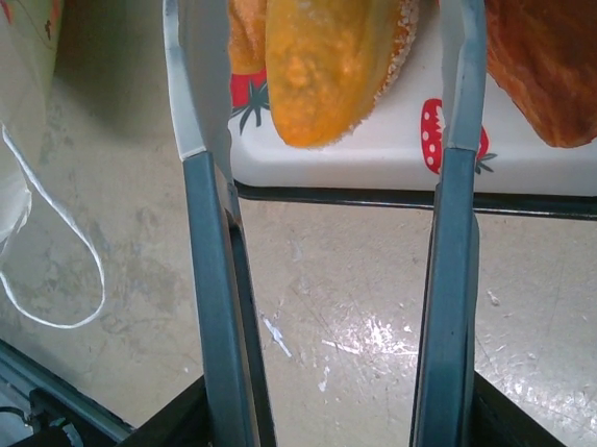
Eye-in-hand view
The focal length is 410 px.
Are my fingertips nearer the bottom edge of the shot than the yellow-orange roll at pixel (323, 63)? yes
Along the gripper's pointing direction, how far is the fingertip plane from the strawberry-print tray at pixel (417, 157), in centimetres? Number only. 13.0
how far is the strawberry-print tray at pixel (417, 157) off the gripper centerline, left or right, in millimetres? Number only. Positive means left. -38
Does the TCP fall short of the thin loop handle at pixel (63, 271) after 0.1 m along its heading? yes
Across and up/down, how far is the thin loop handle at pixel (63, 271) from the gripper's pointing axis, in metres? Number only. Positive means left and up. [+0.290, -0.146]
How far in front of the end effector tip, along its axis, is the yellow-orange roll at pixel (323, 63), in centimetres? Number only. 11.0
